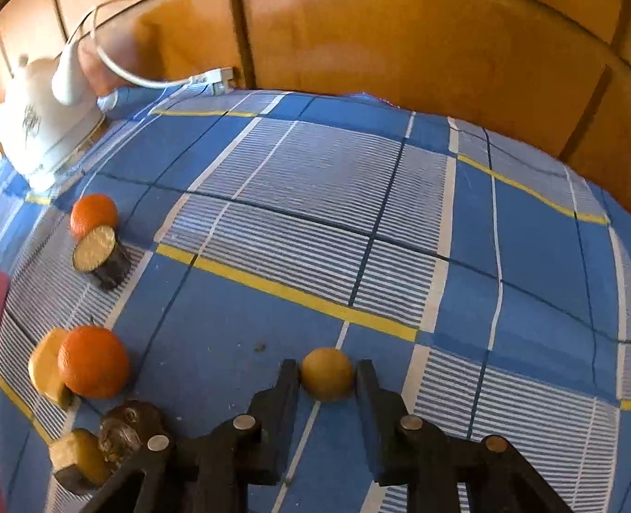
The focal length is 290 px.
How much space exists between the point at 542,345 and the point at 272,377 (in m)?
0.15

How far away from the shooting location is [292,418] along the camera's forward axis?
90 millimetres

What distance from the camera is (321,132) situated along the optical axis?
0.22m

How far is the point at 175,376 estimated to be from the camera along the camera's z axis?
0.403 ft

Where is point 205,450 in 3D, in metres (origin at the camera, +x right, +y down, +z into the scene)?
(-0.030, 0.051, 0.059)

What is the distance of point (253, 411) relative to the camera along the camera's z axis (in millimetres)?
80

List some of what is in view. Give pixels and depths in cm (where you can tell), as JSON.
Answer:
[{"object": "little yellow fruit", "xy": [326, 374], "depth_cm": 10.8}, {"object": "yellow wedge", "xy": [45, 366]}, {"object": "blue checked tablecloth", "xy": [425, 199], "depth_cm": 17.6}]

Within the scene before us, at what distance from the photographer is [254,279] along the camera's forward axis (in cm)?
15.0

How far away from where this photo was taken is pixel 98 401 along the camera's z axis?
112 millimetres

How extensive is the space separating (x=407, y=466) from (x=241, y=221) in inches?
6.08

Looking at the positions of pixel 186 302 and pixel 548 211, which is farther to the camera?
pixel 548 211

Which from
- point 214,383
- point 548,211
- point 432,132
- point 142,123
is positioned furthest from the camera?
point 142,123

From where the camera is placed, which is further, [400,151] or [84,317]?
[400,151]

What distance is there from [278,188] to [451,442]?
0.17 metres

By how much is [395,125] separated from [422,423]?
230 millimetres

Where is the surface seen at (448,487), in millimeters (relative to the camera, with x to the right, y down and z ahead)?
(31, 52, 44)

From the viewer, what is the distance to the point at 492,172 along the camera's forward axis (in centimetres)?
19.4

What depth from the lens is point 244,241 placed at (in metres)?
0.16
